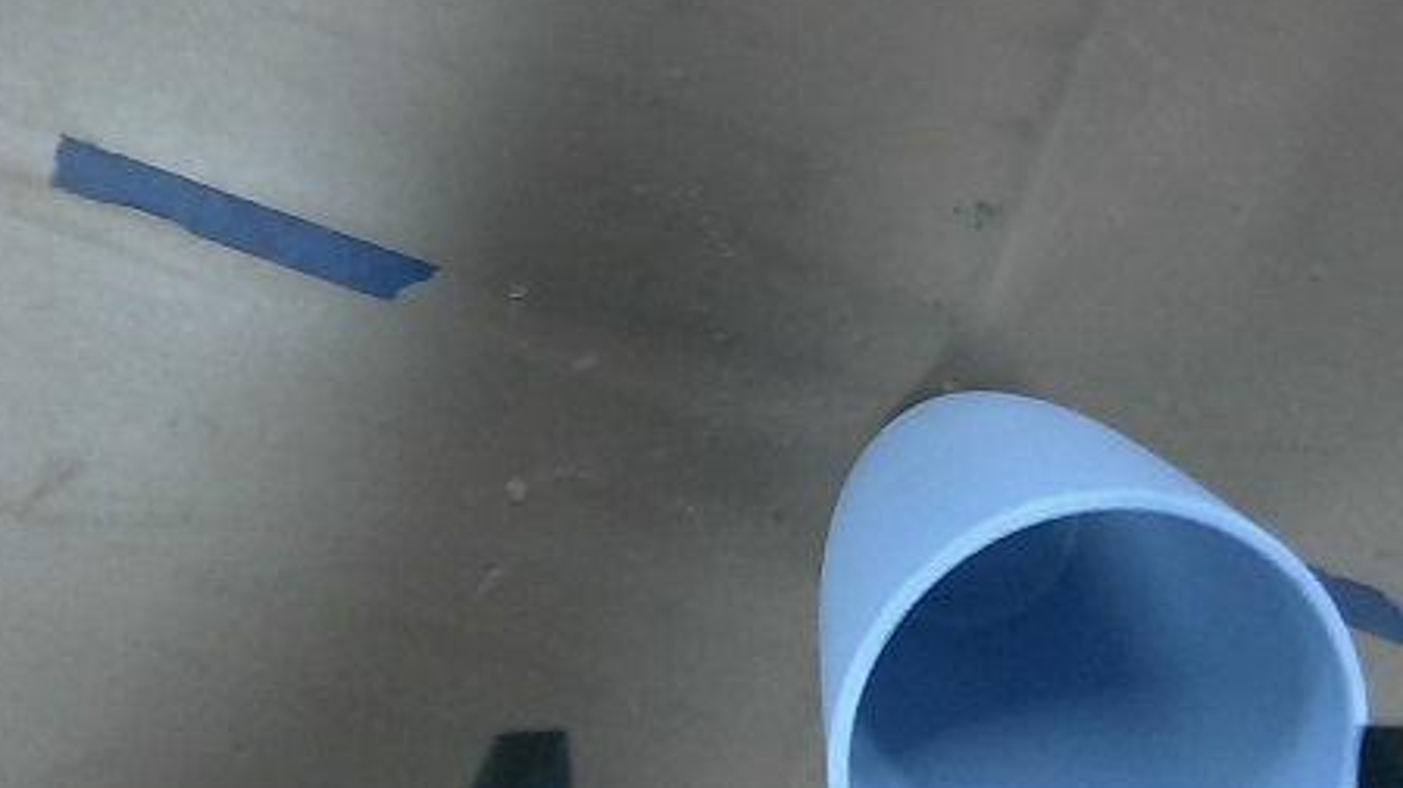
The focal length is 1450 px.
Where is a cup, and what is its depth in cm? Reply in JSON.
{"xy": [1098, 698], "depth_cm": 27.7}
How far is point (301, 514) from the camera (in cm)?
29.5
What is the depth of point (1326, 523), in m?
0.316
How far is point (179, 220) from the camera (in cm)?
28.3
